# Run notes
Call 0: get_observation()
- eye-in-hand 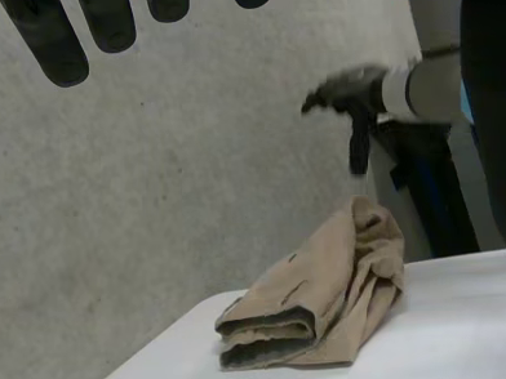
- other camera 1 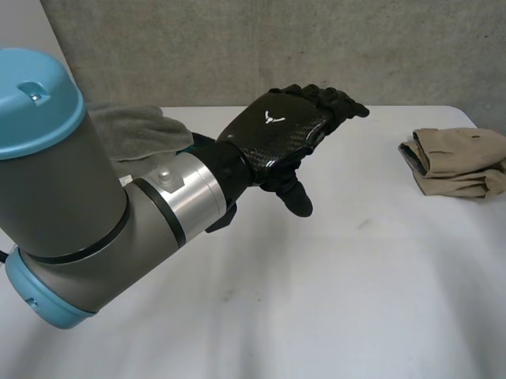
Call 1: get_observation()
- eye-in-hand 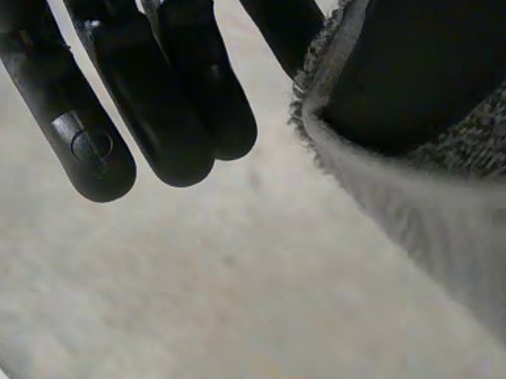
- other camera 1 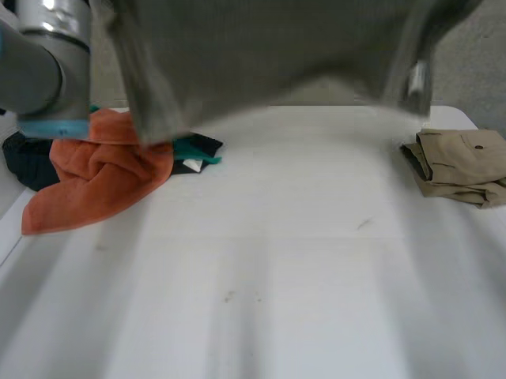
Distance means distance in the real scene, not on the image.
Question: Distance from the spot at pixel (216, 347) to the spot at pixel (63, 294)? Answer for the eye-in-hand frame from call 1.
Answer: Straight line: 253 mm.

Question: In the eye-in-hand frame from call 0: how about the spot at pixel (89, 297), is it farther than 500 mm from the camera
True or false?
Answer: true

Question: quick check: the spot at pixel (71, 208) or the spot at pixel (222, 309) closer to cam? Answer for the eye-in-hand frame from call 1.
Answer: the spot at pixel (222, 309)

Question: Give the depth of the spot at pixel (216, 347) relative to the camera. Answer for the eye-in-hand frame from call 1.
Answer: I'd estimate 590 mm.

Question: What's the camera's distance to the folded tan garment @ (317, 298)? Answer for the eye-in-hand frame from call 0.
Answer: It's 574 mm away.

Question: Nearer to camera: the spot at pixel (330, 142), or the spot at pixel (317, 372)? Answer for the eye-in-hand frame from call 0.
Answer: The spot at pixel (317, 372).

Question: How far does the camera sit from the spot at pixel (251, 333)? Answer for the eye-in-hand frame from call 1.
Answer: I'd say 577 mm.

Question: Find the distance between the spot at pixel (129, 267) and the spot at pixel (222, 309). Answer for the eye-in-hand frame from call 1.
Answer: I'd say 154 mm.

